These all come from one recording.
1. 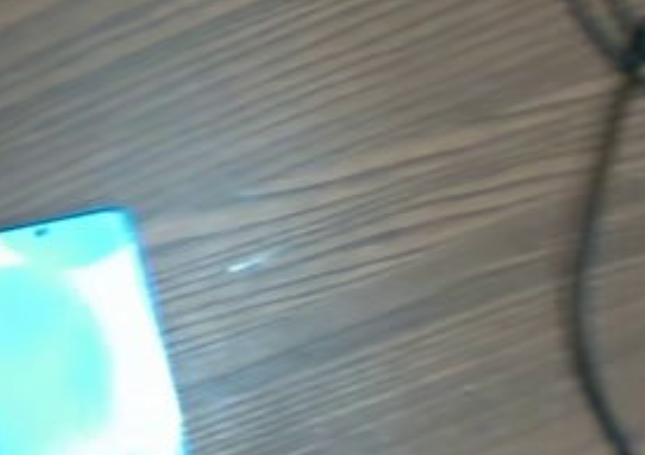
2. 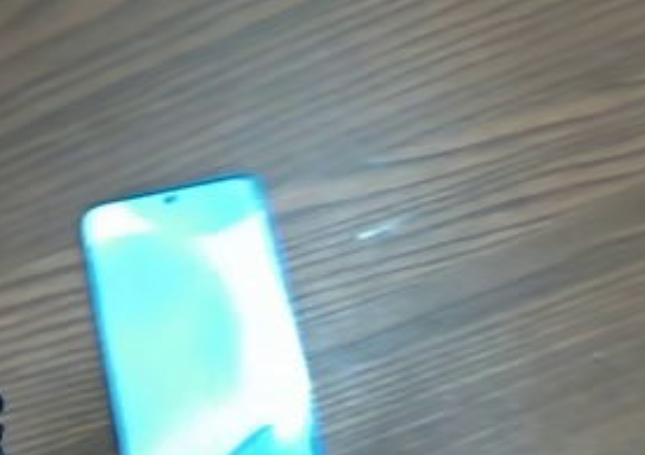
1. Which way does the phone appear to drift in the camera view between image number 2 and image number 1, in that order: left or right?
left
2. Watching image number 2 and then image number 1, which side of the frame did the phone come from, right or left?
right
